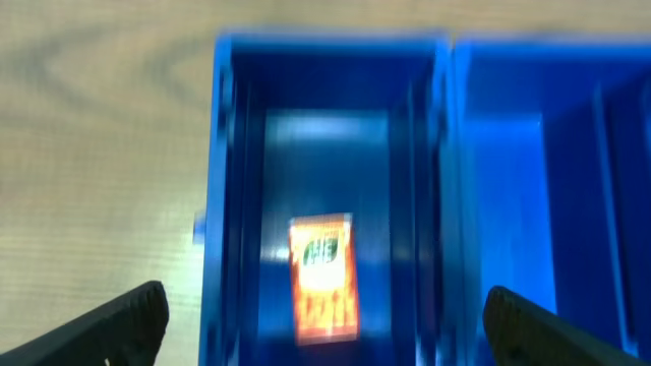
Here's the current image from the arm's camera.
Sideways, where's the blue plastic three-compartment tray at [229, 153] compared to the fingertips?
[1] right by 4 cm
[2] left by 4 cm
[2] left by 4 cm
Figure out the distance from the fingertips to the small orange cardboard candy box at [324, 277].
[1] 6 cm
[2] 3 cm
[3] 1 cm
[1] 6 cm
how far ahead of the gripper tips is the blue plastic three-compartment tray at [229, 153] along its axis
[1] 10 cm
[2] 5 cm
[2] 5 cm
